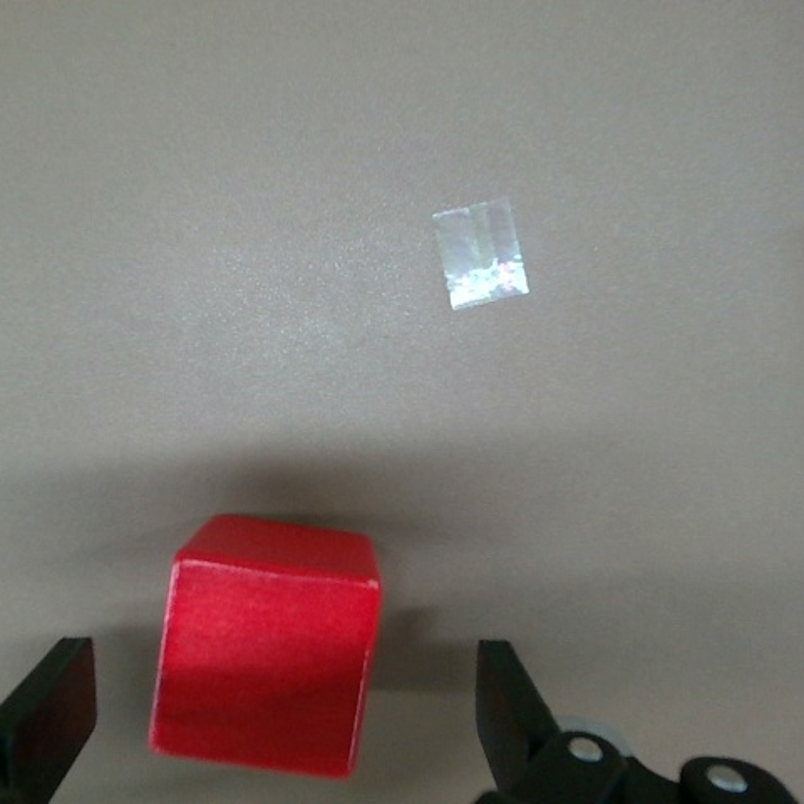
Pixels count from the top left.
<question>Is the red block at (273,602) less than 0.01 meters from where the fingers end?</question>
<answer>no</answer>
